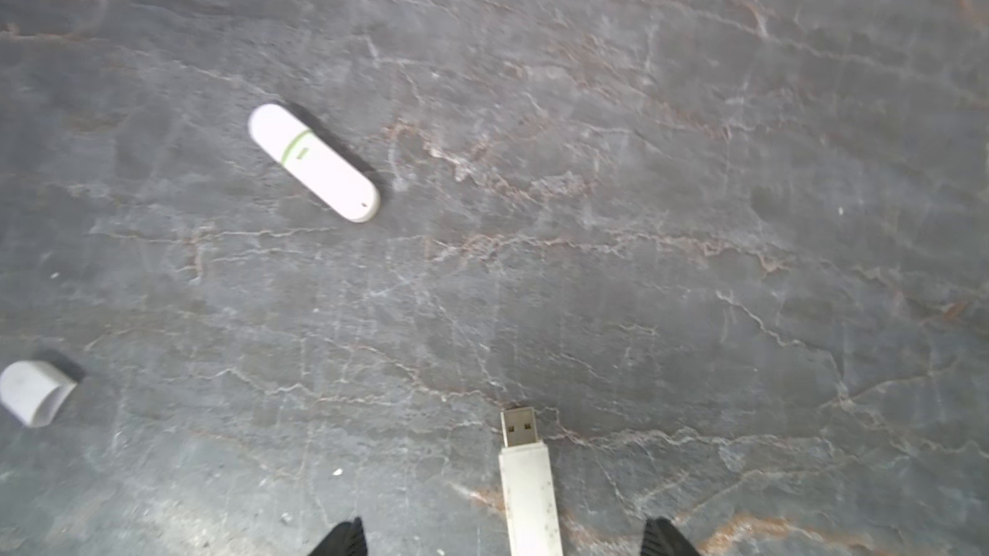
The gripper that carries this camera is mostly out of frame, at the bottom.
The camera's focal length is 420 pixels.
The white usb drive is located 5 centimeters from the end effector's fingertips.
